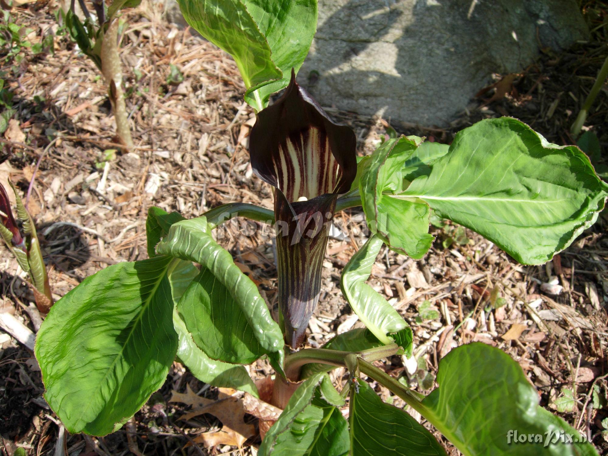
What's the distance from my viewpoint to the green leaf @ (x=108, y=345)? Maybe 35.2cm.
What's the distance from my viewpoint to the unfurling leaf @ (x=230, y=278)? Maybe 29.7cm.
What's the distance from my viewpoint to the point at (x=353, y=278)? Maybe 36.7cm.
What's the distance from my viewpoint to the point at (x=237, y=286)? Maybe 29.5cm.
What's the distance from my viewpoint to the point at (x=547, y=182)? Maybe 35.2cm.
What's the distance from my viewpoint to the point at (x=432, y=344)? Maybe 51.0cm.
